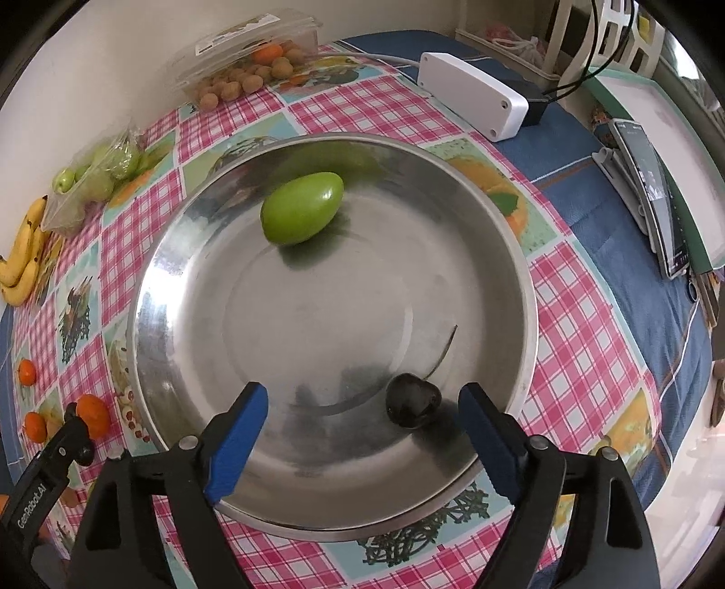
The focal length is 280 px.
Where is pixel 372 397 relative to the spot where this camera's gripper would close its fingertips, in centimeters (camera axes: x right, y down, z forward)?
(0.5, 0.8, 1.0)

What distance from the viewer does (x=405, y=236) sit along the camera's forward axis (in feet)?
0.53

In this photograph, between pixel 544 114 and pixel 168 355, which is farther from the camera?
pixel 544 114

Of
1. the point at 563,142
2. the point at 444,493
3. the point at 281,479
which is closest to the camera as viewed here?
the point at 444,493

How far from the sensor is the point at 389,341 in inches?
5.79

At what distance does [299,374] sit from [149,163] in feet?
1.00

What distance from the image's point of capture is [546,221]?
0.527 ft

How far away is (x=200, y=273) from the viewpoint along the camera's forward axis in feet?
0.54

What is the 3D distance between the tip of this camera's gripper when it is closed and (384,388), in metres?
0.02

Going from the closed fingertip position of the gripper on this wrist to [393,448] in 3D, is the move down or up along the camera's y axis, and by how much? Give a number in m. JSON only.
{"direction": "down", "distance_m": 0.033}

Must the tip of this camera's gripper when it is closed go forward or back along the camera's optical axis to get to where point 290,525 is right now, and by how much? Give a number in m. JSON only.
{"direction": "back", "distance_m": 0.034}

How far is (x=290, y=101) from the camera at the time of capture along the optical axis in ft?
0.70

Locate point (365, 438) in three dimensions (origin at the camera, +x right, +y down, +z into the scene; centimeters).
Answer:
(0.2, 6.5, 13.3)

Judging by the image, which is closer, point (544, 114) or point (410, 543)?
point (410, 543)

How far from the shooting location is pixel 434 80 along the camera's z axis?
0.19 meters

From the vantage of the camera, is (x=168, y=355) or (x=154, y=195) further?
(x=154, y=195)

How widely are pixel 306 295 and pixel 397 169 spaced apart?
0.10 m

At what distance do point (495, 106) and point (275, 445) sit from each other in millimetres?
285

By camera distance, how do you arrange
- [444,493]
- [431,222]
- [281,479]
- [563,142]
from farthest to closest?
[563,142] > [431,222] > [281,479] > [444,493]

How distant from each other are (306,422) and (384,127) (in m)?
0.23

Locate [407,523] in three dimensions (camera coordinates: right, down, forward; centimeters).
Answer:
(2.0, 9.1, 9.3)

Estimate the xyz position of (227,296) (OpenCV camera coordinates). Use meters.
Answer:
(-0.084, -0.009, 0.161)

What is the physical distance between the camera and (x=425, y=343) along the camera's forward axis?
0.14 metres

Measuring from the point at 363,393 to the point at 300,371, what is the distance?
0.04 metres

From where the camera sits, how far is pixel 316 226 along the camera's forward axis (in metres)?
0.15

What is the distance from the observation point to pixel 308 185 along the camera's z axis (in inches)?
5.61

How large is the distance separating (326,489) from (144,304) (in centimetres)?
15.1
